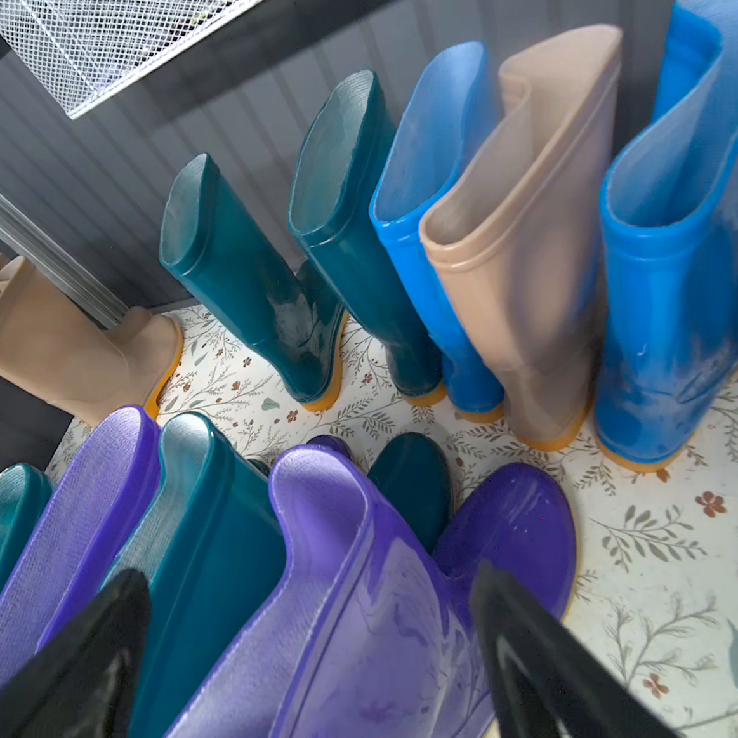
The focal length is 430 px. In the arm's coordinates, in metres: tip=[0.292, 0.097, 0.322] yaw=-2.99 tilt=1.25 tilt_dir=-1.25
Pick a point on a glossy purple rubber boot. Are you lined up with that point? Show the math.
Glossy purple rubber boot: at (355, 654)
Spot straight below the gripper: (522, 718)
Offset right in the picture ≈ -0.021 m
Offset up in the picture ≈ 0.001 m
Picture right, in the arm's axes = (cos(yaw), sin(yaw)) = (cos(-2.99), sin(-2.99)) = (-0.989, -0.151)
Picture up, in the arm's axes = (-sin(yaw), cos(yaw)) = (0.151, -0.989)
Move = offset right × picture right + offset up × picture up = -0.021 × (-0.989, -0.151) + 0.001 × (0.151, -0.989) = (0.021, 0.002) m
New position = tip + move = (0.292, 0.097) + (0.021, 0.002) = (0.313, 0.099) m
Length of the move = √(0.021² + 0.002²) = 0.021 m
Lined up (within 0.02 m)? 0.021 ≥ 0.02, so no
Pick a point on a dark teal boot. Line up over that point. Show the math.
Dark teal boot: at (283, 313)
Spot straight below the gripper: (522, 718)
Offset right in the picture ≈ -0.131 m
Offset up in the picture ≈ 0.311 m
Picture right, in the arm's axes = (cos(yaw), sin(yaw)) = (cos(-2.99), sin(-2.99)) = (-0.989, -0.151)
Picture up, in the arm's axes = (-sin(yaw), cos(yaw)) = (0.151, -0.989)
Move = offset right × picture right + offset up × picture up = -0.131 × (-0.989, -0.151) + 0.311 × (0.151, -0.989) = (0.177, -0.288) m
New position = tip + move = (0.292, 0.097) + (0.177, -0.288) = (0.469, -0.191) m
Length of the move = √(0.177² + (-0.288)²) = 0.338 m
Lined up before moving (within 0.02 m)? 0.338 ≥ 0.02, so no
